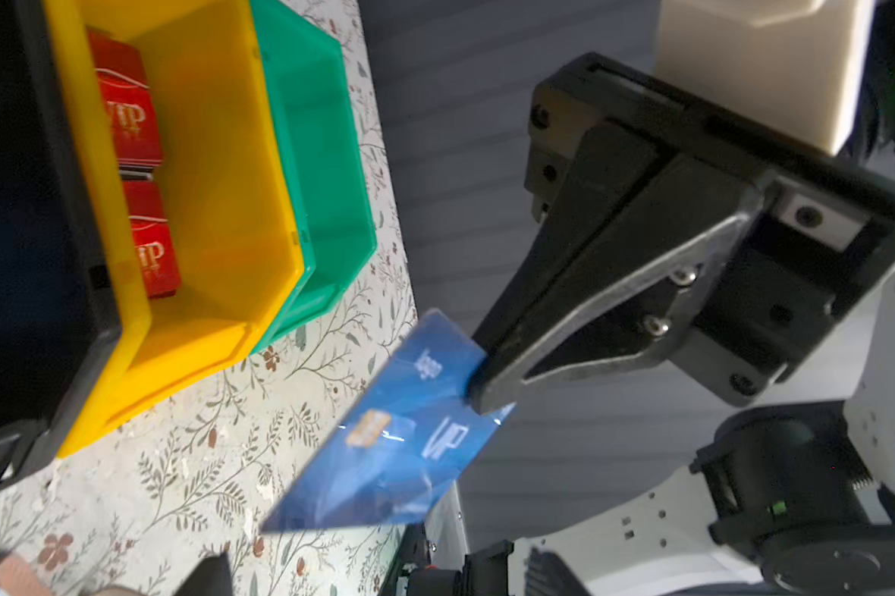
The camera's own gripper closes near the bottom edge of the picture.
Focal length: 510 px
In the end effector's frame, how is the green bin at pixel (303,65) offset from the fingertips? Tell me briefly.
Go 1.8 inches left, 2.4 inches up and 12.7 inches forward.
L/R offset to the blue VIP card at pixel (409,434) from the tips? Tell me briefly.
Close to 0.4 inches right.
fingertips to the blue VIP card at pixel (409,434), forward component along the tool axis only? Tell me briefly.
1.3 inches more.
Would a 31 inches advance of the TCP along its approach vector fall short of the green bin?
No.
